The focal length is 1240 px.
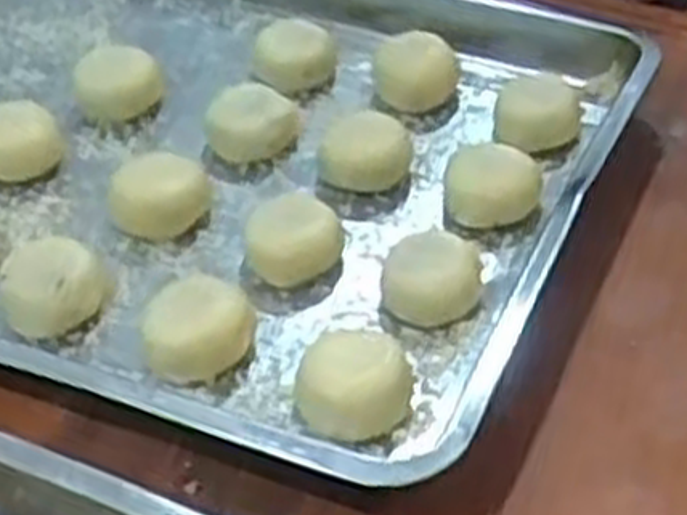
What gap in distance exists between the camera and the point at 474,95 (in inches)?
31.75

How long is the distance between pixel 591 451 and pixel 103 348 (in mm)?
255

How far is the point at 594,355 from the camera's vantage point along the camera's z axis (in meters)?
0.618

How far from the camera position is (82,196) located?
2.443 ft

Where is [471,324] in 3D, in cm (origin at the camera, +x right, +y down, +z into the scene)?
(6.6, 3.5, 63.7)

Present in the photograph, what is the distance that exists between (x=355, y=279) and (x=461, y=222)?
74 millimetres

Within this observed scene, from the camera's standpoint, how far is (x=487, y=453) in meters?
0.574

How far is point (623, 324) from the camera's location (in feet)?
2.083

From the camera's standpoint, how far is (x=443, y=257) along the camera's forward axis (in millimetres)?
646

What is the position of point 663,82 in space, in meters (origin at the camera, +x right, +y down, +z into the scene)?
(0.205, -0.112, 0.778)

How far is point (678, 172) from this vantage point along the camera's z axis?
72.7 centimetres

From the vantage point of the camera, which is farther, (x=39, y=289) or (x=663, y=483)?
(x=39, y=289)

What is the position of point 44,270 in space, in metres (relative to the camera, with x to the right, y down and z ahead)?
(-0.152, 0.006, 0.647)

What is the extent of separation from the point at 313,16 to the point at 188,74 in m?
0.096

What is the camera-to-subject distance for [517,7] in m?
0.809

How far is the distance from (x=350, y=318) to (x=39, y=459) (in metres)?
0.185

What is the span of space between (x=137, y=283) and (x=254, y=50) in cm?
23.2

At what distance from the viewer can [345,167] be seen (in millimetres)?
723

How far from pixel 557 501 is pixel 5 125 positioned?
404 millimetres
